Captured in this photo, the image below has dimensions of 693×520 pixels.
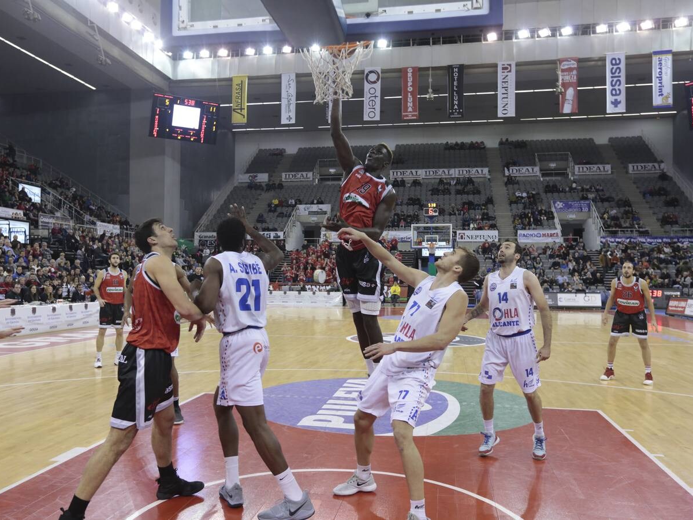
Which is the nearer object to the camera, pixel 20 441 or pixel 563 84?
pixel 20 441

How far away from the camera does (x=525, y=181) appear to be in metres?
36.6

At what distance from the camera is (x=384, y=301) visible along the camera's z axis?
26.6 meters

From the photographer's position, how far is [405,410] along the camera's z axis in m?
3.61

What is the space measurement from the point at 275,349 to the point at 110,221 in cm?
1955

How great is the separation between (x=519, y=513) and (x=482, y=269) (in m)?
25.6

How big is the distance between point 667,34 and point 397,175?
1757 cm

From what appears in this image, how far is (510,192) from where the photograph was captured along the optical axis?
118 ft

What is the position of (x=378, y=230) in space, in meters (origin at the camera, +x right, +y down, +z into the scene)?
(0.29, -0.27, 4.90)

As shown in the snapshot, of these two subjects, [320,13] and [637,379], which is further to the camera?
[320,13]

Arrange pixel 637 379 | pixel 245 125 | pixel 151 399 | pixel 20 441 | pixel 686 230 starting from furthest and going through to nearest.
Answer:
pixel 245 125 → pixel 686 230 → pixel 637 379 → pixel 20 441 → pixel 151 399

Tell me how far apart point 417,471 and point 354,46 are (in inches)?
333

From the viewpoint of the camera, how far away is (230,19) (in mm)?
14445

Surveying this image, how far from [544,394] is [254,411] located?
5.48 metres

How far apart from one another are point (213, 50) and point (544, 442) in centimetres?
2828

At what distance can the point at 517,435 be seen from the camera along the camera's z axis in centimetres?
570

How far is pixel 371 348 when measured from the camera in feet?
11.4

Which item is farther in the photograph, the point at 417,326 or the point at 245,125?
the point at 245,125

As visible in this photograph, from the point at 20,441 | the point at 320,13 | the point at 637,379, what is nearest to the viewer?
the point at 20,441

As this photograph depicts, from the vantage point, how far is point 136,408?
136 inches

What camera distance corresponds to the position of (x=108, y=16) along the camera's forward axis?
76.2 feet

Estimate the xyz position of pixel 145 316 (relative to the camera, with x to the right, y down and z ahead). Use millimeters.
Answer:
(-1371, 387, 3602)

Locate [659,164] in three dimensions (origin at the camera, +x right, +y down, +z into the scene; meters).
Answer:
(20.98, -6.38, 36.54)
